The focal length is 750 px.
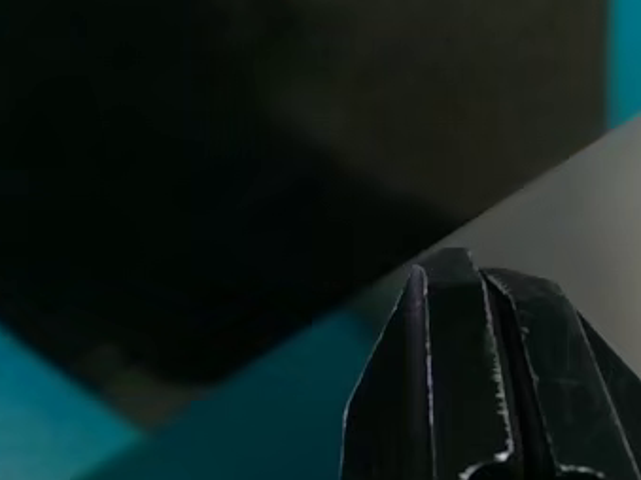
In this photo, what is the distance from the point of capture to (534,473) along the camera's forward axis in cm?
6.2

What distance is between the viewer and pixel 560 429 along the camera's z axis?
0.063 meters

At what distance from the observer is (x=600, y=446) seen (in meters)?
0.061

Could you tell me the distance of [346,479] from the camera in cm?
6.7

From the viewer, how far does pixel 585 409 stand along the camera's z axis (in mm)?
65

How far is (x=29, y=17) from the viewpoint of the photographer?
7.5 cm

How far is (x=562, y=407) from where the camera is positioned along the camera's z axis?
65 mm
